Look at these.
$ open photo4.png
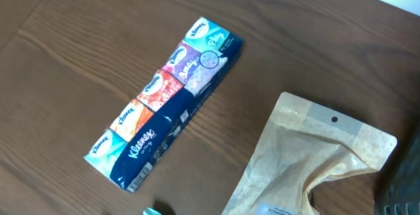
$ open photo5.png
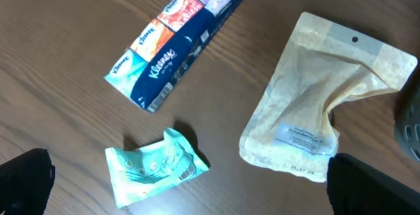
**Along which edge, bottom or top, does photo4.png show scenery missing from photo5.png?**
top

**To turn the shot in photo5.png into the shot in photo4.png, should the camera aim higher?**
yes

